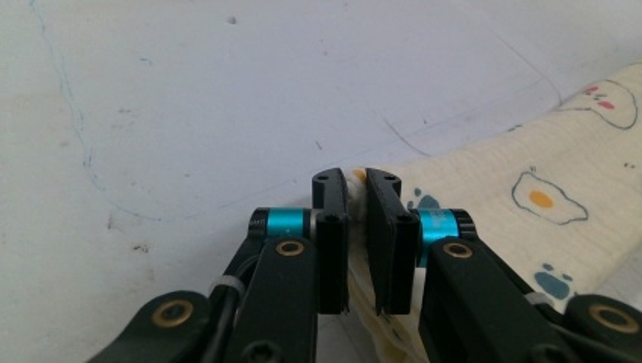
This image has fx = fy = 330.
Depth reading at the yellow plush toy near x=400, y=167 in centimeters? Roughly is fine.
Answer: yellow plush toy not found
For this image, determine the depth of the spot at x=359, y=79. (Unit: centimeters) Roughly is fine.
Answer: 19
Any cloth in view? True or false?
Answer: true
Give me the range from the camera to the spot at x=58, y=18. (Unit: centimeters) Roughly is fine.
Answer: 17
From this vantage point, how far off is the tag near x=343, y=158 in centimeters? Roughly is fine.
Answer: not in view
